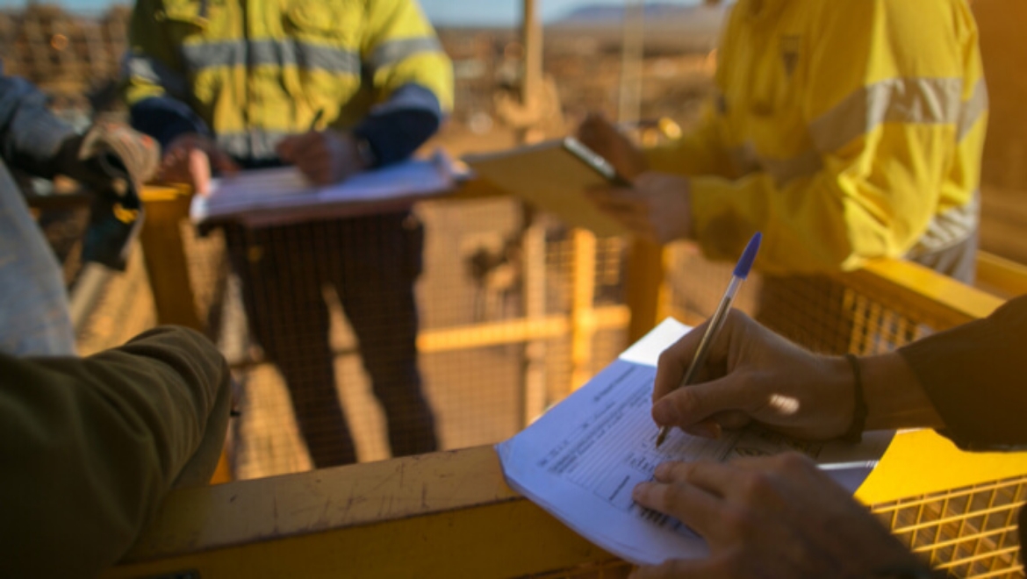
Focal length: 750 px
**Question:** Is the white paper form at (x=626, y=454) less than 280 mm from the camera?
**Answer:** No

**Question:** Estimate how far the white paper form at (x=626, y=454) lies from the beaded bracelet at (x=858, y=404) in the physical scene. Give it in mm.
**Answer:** About 170 mm

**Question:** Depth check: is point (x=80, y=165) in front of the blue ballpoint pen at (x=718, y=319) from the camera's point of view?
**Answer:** No

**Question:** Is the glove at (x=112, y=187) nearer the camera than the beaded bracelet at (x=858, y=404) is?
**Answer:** No

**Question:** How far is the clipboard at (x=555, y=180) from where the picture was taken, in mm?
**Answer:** About 996 mm

